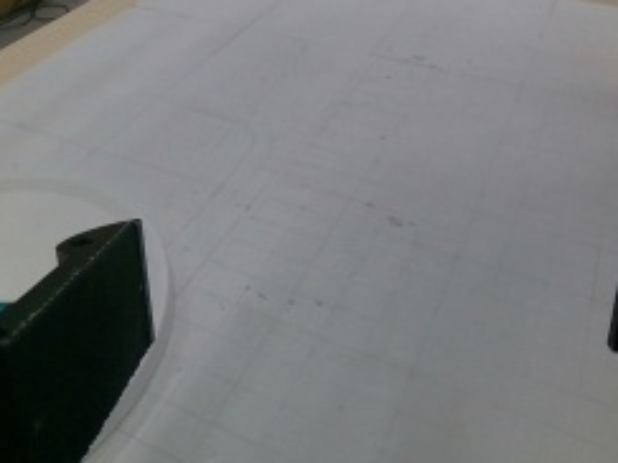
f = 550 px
What's the camera's distance to point (x=413, y=6)? Reply in plain English.
=> Close to 21.5 in.
What's the camera's distance to point (x=324, y=189)? Reply in plain English.
=> Close to 13.7 in.
What's the camera's distance to point (x=398, y=67)? Reply in plain English.
=> Close to 18.0 in.
What's the camera's distance to point (x=194, y=454)? Reply in plain English.
=> Close to 9.1 in.
What's the camera's distance to point (x=347, y=6)? Reply in plain English.
=> Close to 21.6 in.
What's the camera's distance to point (x=476, y=263)? Reply in plain English.
=> Close to 11.9 in.
